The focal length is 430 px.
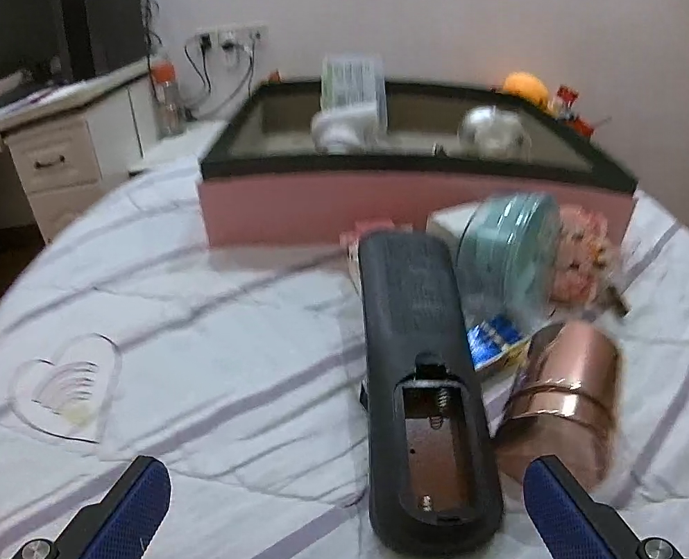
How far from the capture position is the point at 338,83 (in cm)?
37.3

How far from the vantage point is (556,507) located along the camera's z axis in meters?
0.08

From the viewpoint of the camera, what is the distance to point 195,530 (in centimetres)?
11.9

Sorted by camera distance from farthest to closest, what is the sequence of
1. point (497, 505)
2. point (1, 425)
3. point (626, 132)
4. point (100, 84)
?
point (626, 132), point (100, 84), point (1, 425), point (497, 505)

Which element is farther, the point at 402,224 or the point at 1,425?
the point at 402,224

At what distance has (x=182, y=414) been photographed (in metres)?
0.16

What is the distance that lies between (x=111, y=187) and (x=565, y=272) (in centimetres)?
117.0

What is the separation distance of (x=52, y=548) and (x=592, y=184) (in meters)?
0.30

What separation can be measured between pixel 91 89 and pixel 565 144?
3.546ft

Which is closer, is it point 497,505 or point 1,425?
point 497,505

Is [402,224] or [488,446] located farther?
[402,224]

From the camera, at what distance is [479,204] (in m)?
0.23

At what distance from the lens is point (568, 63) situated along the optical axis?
1.22 metres

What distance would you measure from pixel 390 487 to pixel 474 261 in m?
0.11

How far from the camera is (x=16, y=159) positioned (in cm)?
92.0

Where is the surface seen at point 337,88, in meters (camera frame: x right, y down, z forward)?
(-0.006, -0.179, 0.372)

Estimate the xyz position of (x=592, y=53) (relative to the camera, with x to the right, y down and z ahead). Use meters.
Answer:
(0.865, -0.837, 1.181)

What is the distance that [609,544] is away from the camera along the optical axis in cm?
5.9

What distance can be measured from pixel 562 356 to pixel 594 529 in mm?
81

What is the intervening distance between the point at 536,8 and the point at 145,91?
129.7cm

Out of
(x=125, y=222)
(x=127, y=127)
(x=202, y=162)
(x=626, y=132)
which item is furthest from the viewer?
(x=626, y=132)

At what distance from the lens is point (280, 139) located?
1.343 feet

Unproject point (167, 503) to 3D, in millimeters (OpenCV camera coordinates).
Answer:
(-50, 61, 100)
